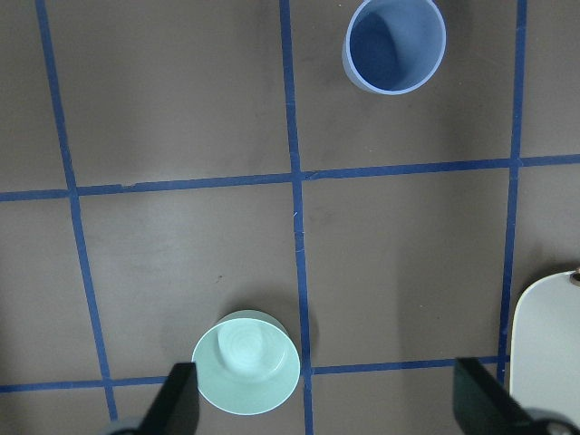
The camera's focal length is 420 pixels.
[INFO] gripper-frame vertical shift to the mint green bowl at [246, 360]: 15.0 cm down.
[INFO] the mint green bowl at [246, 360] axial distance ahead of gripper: 32.9 cm.
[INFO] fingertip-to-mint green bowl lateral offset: 6.7 cm left.
